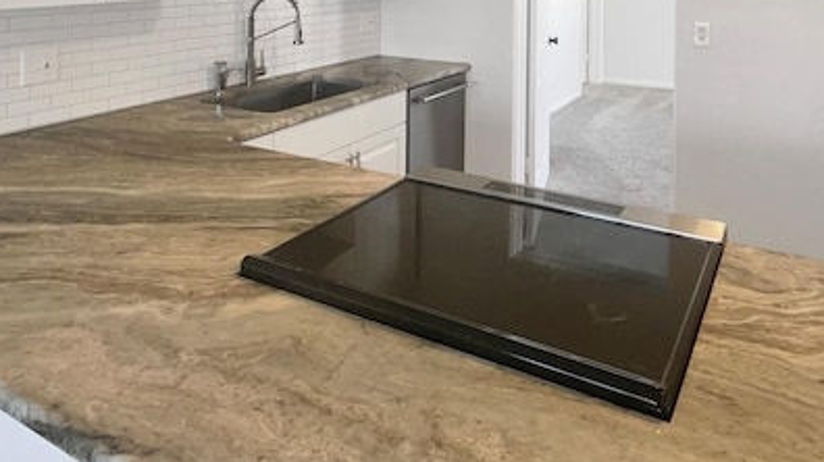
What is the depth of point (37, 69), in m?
2.664
